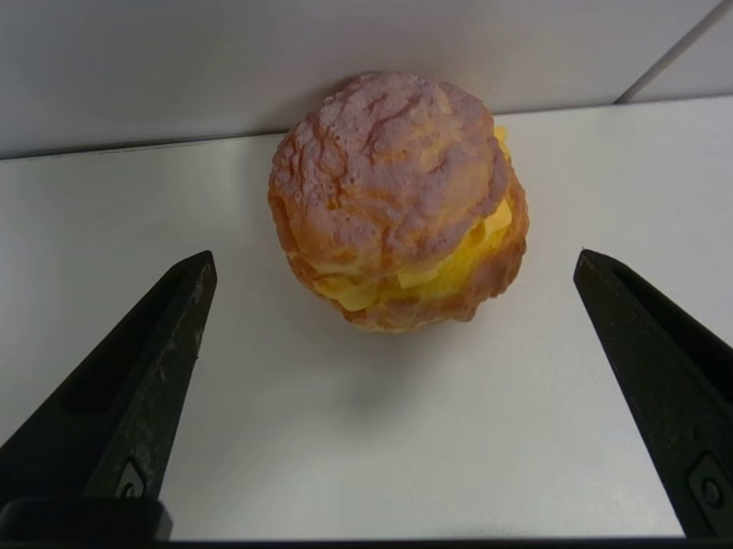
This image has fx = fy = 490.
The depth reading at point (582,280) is 12.3 cm.
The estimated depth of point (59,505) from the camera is 5.8 cm.
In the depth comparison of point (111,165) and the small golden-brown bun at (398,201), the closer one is the small golden-brown bun at (398,201).
